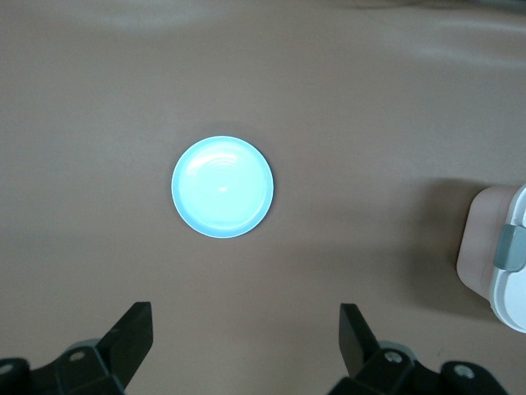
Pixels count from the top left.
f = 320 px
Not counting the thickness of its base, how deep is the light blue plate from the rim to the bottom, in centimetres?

1

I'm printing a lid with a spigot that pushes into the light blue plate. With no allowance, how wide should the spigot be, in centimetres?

17

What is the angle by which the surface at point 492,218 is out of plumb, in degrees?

8

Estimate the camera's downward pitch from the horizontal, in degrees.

86

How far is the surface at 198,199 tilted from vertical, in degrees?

88

